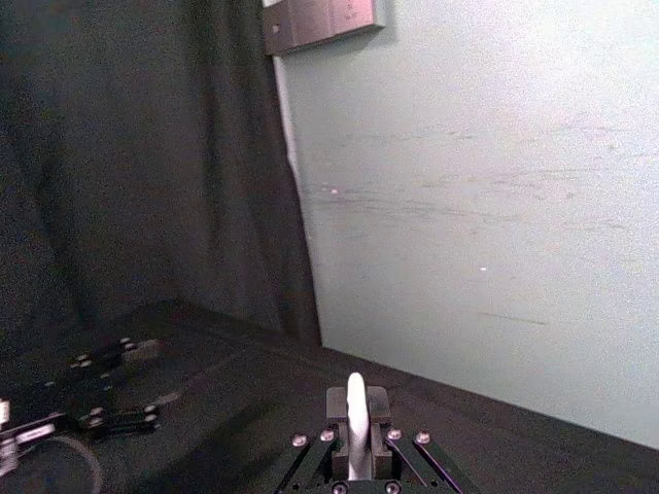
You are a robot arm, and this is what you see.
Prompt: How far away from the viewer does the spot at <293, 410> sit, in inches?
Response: Around 19.2in.

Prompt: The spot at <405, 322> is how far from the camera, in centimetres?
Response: Maybe 87.7cm.

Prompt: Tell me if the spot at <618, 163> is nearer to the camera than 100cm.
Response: Yes

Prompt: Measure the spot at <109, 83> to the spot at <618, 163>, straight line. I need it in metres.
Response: roughly 0.822m

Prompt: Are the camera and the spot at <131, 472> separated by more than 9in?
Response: Yes

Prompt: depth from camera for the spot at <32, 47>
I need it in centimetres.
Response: 62.9cm.

